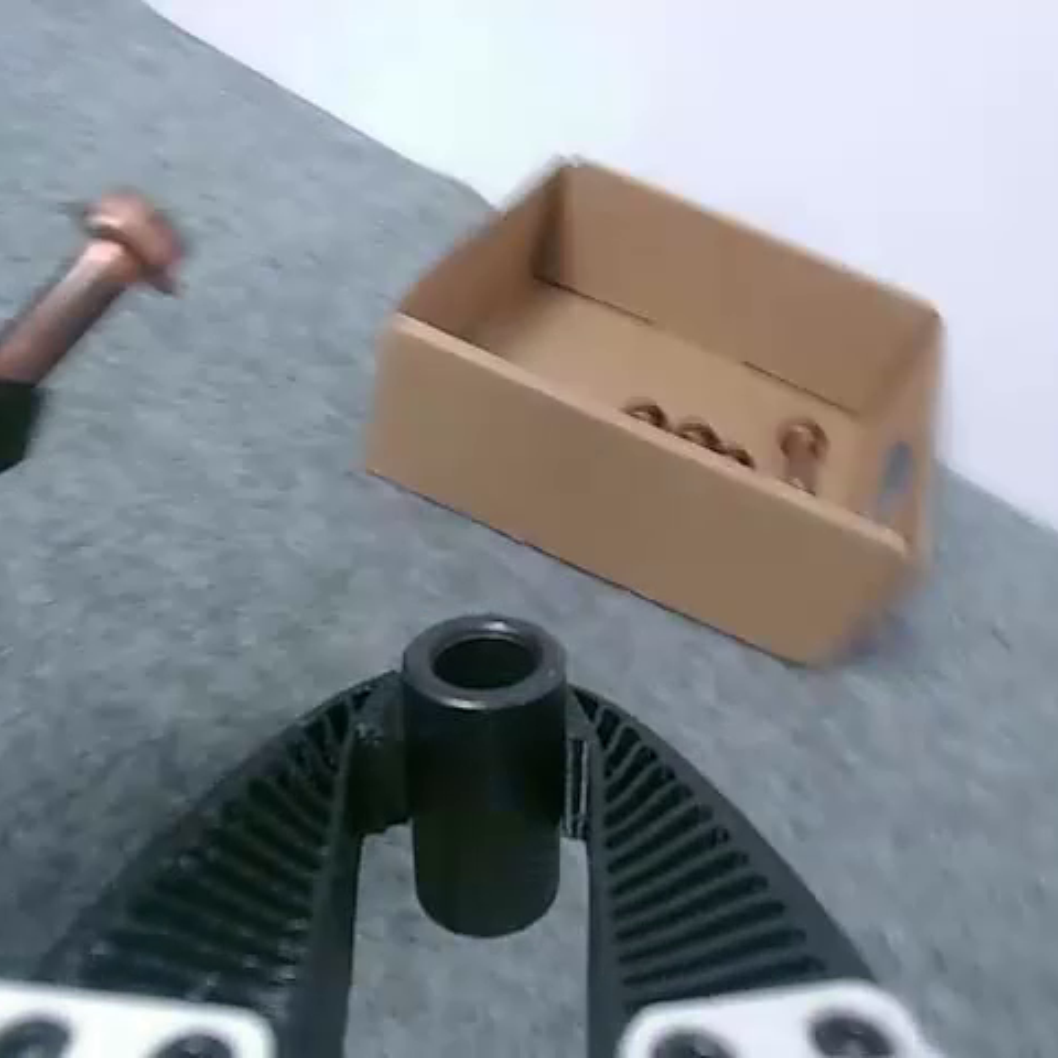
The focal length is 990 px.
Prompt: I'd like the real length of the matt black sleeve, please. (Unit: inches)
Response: Estimated 1.7 inches.

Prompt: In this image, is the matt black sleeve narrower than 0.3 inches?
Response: no

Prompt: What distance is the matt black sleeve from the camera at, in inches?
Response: The camera is 4.6 inches from the matt black sleeve.

